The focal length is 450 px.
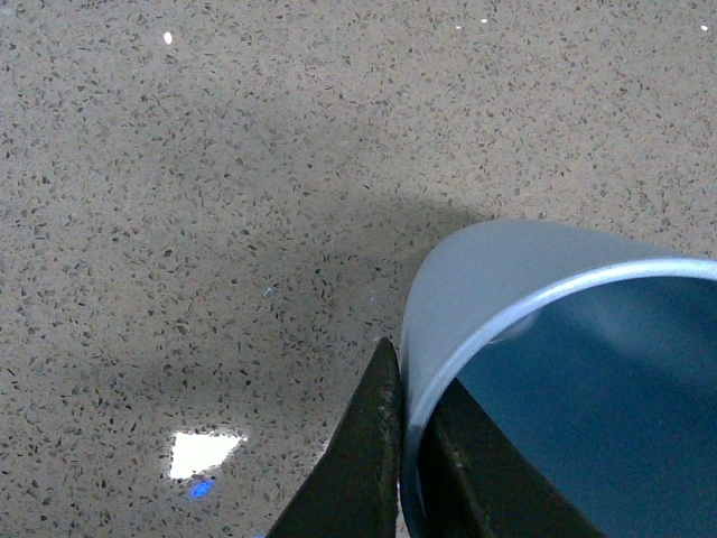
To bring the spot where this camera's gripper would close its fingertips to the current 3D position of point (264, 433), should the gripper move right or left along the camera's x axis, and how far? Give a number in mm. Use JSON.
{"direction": "left", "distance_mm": 45}

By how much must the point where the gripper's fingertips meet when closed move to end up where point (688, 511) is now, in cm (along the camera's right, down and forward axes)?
(6.6, 3.6, 0.1)

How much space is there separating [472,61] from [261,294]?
0.462 ft

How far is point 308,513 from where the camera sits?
57 millimetres

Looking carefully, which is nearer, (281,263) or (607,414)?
(607,414)

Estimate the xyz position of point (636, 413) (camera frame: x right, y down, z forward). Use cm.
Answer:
(7.8, 3.8, 12.3)

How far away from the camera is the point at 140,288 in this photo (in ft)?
0.541

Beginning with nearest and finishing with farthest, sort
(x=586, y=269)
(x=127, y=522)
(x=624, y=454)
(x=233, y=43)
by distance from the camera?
(x=586, y=269)
(x=624, y=454)
(x=127, y=522)
(x=233, y=43)

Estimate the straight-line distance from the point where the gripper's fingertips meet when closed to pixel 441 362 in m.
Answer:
0.031

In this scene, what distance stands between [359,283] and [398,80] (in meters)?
0.091

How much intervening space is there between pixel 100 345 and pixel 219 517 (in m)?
0.075

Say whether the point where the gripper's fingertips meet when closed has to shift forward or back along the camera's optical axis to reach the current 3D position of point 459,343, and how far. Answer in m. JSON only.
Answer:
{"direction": "back", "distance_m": 0.032}

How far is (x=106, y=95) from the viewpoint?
17.2cm

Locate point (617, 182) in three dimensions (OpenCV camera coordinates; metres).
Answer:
(0.121, -0.044, 0.207)

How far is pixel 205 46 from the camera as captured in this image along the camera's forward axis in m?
0.182

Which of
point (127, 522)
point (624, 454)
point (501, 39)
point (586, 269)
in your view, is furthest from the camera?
point (501, 39)

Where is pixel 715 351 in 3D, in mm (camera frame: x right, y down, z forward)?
(85, 18, 105)

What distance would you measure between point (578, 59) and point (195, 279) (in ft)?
0.664

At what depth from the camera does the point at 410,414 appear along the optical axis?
75 mm

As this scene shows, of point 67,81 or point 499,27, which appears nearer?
point 67,81

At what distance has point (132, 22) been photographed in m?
0.178

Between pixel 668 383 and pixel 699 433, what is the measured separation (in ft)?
0.045

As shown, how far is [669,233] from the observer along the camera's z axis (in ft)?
0.682

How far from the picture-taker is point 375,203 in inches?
7.29

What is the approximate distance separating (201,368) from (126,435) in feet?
0.112

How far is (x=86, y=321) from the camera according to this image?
0.526 ft

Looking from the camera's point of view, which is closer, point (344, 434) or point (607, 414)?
point (344, 434)
